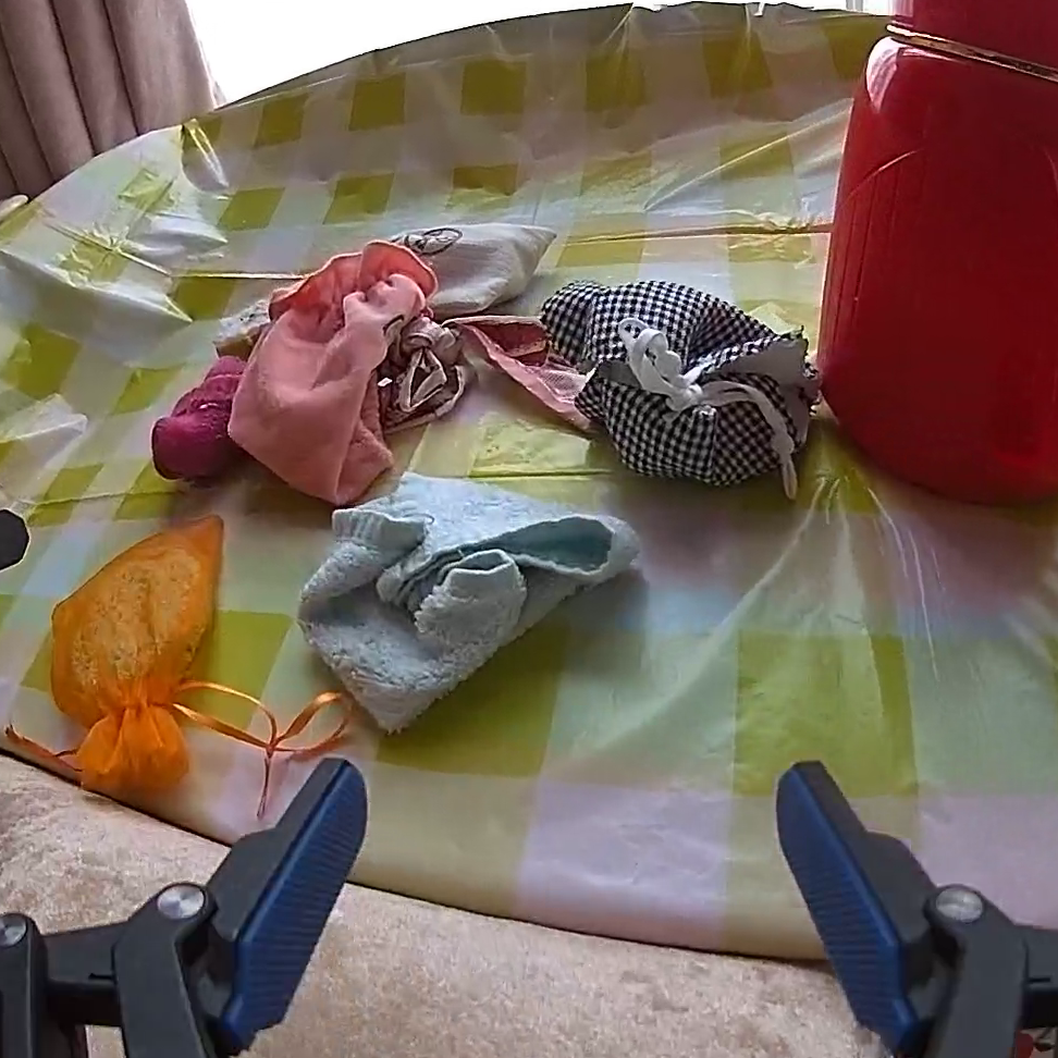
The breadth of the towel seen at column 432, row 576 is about 0.09 meters.
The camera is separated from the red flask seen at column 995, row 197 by 0.14 meters.
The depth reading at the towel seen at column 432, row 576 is 0.21 meters.
